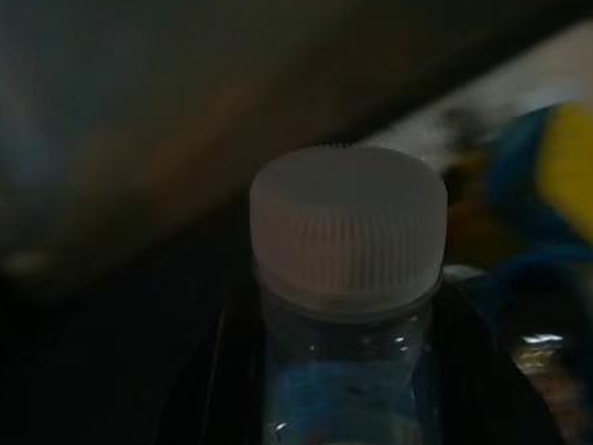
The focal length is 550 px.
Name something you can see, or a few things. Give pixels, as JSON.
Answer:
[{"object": "white-capped clear bottle", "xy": [349, 265]}]

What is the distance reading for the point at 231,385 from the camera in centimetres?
7.4

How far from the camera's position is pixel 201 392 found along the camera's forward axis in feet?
0.24

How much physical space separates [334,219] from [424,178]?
17mm

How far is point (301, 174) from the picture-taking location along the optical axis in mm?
80

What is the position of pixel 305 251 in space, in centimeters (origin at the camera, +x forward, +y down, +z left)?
(7.3, 0.4, -0.1)

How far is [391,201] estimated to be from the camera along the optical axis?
0.07 metres

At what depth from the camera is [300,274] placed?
0.246 ft

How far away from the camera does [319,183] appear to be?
3.06 inches

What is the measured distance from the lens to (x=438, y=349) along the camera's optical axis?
81mm

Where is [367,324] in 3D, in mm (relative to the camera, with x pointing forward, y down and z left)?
(76, 14, -10)

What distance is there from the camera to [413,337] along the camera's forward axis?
0.262ft
